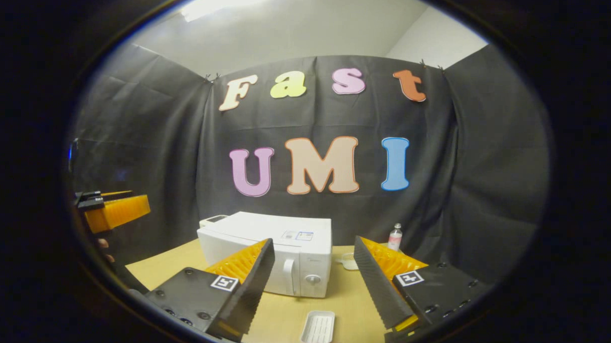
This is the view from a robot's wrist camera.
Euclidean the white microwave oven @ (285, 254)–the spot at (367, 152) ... 669 mm
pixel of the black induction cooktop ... not in this picture
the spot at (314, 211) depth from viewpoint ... 832 mm
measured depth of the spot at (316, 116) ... 827 mm
